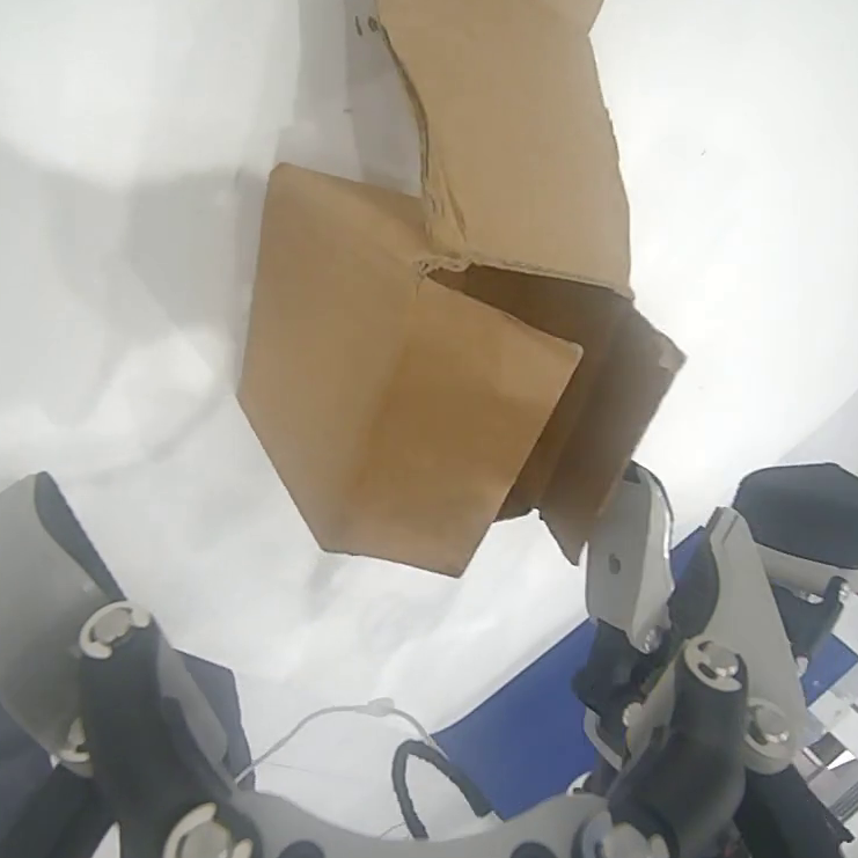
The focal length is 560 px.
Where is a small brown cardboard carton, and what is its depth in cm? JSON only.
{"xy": [453, 360], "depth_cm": 12.3}
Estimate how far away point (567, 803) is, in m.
0.07
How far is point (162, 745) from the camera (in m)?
0.07
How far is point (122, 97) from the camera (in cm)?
13.0
